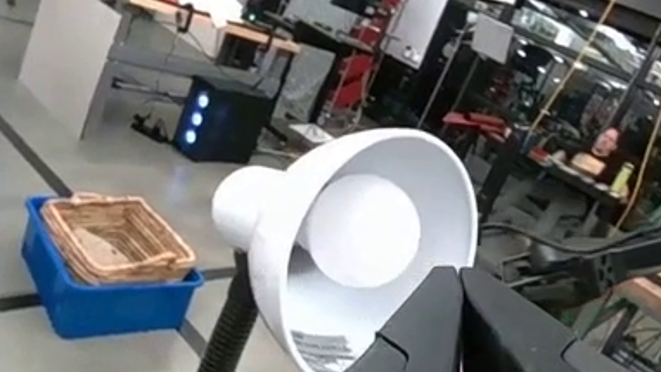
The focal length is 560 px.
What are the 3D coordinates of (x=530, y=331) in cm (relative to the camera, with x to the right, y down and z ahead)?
(2.7, 2.0, 7.3)

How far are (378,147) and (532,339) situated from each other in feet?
0.659

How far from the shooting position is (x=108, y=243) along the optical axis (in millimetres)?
2677

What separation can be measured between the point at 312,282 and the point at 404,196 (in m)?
0.071

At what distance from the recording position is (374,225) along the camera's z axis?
291 mm

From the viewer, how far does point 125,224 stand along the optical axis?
2.842 meters

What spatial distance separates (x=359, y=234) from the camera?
0.956 ft

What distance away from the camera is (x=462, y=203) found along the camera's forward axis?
11.67 inches

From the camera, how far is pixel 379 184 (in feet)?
0.950

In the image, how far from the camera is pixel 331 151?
0.261 metres

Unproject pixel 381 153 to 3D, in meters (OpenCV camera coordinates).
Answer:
(0.026, -0.016, 0.275)

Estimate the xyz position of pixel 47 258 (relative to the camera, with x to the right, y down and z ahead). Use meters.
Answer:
(-1.080, 0.283, 2.302)

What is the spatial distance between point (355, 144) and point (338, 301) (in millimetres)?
102

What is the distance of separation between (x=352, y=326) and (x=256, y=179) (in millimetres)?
103

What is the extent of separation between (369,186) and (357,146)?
3.8cm

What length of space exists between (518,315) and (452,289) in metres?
0.014

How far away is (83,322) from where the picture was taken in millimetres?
2193

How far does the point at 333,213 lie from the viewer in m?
0.289
